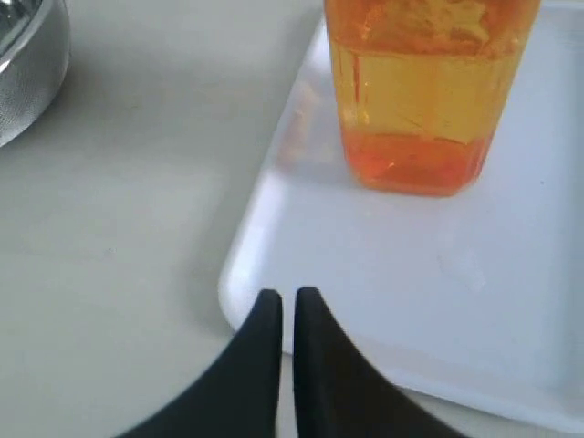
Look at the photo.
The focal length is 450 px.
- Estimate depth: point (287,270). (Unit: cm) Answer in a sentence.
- Point (287,270) appears at a camera distance of 25.2 cm.
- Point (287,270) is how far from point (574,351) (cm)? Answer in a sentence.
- The actual distance between point (574,351) and point (287,270) is close to 14.1 cm.
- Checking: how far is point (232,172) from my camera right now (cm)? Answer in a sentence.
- In camera coordinates, point (232,172) has a depth of 29.5 cm.
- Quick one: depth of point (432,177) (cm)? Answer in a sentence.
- The estimated depth of point (432,177) from the camera is 24.2 cm.
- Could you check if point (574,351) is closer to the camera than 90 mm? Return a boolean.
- False
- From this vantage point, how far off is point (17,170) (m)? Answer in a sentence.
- Measured from the camera, point (17,170) is 0.331 m away.
